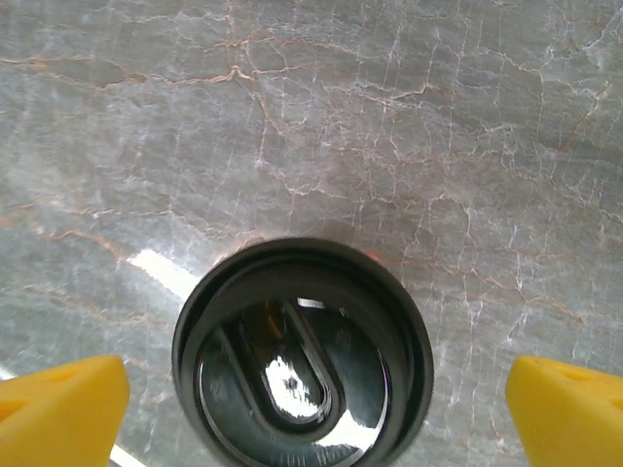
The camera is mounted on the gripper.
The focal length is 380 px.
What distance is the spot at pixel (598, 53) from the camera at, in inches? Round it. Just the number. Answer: 8
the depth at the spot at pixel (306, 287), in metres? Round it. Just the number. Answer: 0.11
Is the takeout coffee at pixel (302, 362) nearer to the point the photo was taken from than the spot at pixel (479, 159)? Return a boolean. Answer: True
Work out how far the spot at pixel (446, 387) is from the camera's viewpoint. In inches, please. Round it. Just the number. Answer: 8
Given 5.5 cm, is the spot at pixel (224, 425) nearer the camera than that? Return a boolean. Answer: False
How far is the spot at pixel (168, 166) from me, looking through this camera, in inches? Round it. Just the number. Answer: 9
